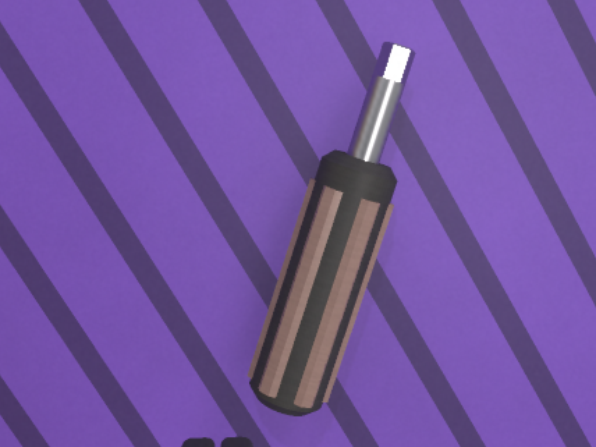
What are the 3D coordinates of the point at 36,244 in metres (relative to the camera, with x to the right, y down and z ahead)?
(-0.080, 0.006, 0.235)

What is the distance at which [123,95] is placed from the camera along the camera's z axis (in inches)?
8.98

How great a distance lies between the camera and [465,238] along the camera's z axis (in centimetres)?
24.2

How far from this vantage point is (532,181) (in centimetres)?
24.0

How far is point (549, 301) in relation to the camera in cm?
24.8

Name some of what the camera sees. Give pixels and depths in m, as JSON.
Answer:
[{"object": "screwdriver", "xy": [330, 255], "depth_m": 0.216}]

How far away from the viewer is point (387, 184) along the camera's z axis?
21.6 centimetres

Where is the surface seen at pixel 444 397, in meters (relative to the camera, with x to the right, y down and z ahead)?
(0.048, 0.056, 0.252)

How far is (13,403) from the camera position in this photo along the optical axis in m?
0.243

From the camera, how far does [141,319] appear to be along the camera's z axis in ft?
0.790

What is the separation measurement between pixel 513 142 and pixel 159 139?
108 millimetres

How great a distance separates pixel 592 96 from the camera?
23.7cm
